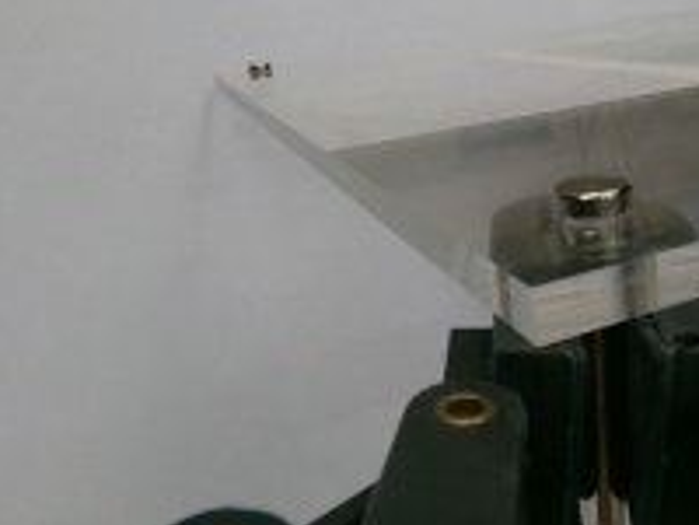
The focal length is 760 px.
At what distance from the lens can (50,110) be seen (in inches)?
10.88

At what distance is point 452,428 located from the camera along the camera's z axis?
71 mm

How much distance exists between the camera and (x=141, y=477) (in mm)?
172

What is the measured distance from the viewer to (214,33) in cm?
31.5

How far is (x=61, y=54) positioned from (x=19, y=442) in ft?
0.562

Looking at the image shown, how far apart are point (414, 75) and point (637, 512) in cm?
23.2

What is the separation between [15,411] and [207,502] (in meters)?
0.051

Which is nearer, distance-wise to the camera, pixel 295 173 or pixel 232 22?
pixel 295 173

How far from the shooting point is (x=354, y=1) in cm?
33.4

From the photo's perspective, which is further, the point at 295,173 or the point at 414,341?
the point at 295,173

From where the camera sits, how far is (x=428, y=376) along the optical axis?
0.612ft

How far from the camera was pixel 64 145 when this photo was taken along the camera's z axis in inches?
10.31

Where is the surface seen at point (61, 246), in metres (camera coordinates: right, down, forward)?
(-0.076, -0.004, 0.226)

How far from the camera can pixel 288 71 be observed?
292mm

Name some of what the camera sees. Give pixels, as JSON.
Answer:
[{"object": "magnet", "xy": [592, 197]}]

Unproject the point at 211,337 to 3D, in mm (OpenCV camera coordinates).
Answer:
(-33, 19, 200)

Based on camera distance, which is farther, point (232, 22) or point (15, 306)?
point (232, 22)
